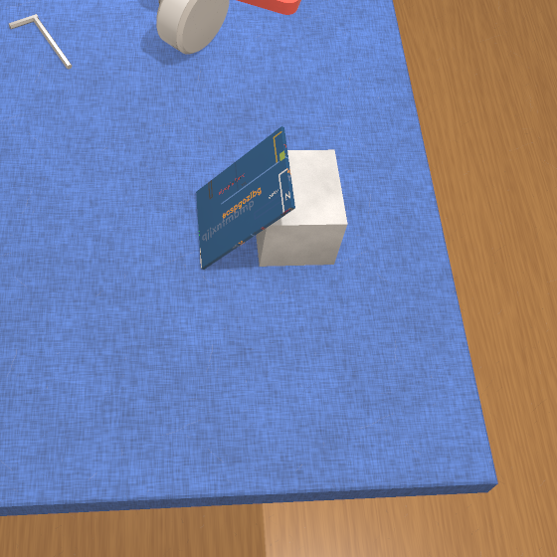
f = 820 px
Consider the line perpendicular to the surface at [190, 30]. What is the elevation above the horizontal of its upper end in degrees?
Around 0 degrees.

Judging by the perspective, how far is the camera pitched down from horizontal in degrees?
Around 58 degrees.

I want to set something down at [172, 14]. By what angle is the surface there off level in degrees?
Around 61 degrees.

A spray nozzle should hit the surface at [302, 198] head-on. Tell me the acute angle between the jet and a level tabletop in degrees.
Around 90 degrees.

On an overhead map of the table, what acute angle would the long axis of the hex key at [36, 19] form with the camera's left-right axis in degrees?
Around 56 degrees.

